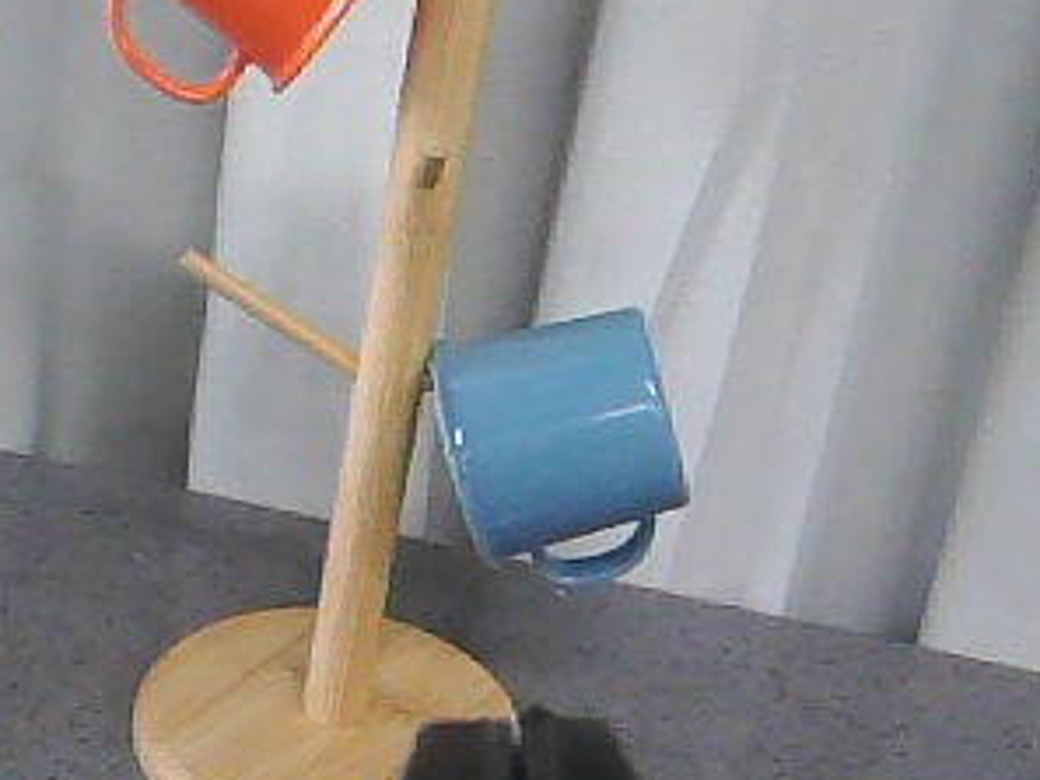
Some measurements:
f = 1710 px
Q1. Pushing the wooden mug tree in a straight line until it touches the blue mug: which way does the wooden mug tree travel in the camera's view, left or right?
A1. right

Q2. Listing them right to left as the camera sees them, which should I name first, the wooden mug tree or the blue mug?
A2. the blue mug

